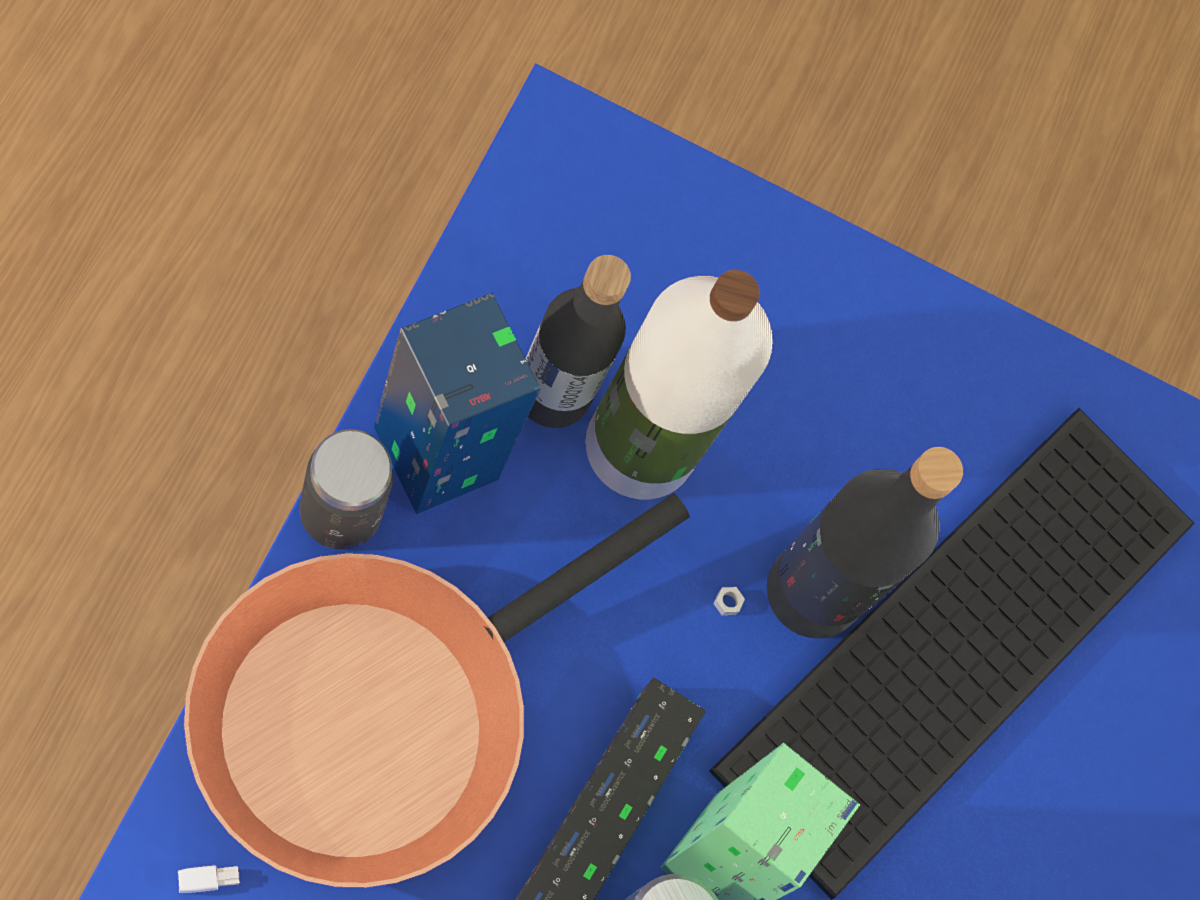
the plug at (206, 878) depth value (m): 1.57
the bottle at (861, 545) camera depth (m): 1.54
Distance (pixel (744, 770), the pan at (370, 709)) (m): 0.28
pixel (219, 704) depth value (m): 1.61
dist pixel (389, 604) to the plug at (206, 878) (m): 0.24
